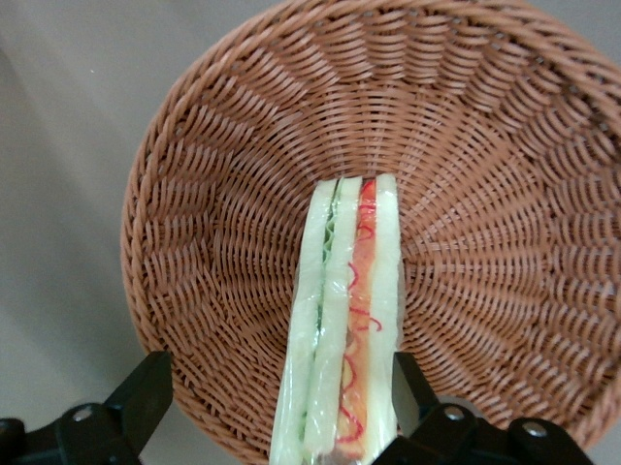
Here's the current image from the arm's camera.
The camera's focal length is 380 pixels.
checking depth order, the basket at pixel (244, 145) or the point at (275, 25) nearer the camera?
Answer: point at (275, 25)
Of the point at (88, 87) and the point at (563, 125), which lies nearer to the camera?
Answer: point at (563, 125)
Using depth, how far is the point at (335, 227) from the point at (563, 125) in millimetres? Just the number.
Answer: 126
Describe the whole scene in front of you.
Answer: A round, brown woven basket sits on a plain grey surface, seen from above. A wrapped sandwich with white bread and green and orange-red fillings is in view over the basket, near the black gripper fingers at the bottom of the picture.
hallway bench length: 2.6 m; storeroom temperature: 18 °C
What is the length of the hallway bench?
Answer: The hallway bench is 2.6 m long.
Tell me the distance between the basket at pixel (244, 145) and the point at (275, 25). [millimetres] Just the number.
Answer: 78
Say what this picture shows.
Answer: It shows a wrapped sandwich over a round woven basket, with two black gripper fingers at the bottom edge.
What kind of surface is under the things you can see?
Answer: A plain, smooth grey surface
